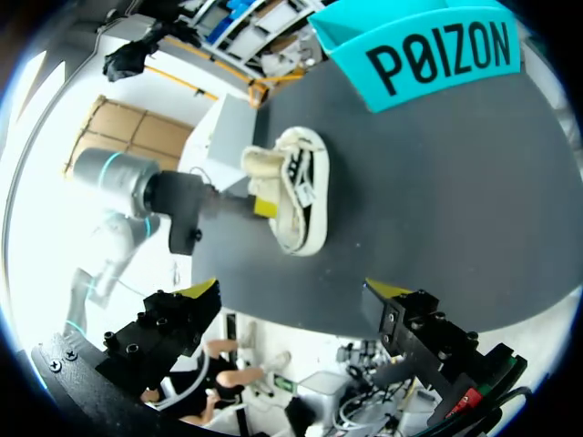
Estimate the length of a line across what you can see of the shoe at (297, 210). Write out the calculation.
Physical size: about 22.1 cm
Edge pixels: (279, 136), (308, 256)
Apparent size = sqrt((308 - 279)^2 + (256 - 136)^2) = 123 px
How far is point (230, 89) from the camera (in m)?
1.835
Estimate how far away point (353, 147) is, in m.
0.321
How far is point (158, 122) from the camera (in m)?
1.257
